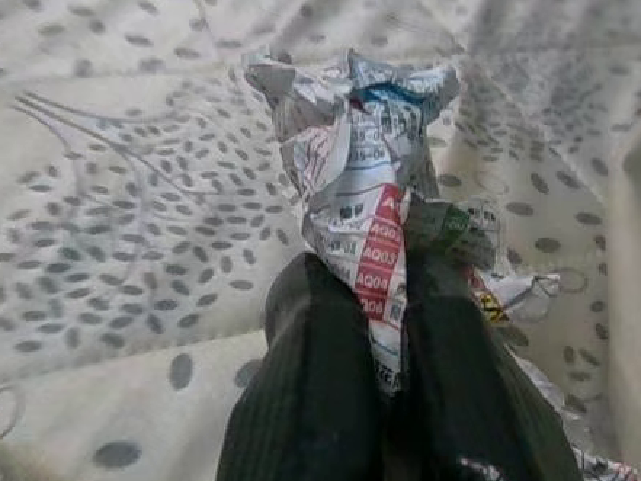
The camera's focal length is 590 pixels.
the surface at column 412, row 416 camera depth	2.6 in
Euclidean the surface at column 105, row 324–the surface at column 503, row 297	3.5 in
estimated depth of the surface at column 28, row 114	6.9 in
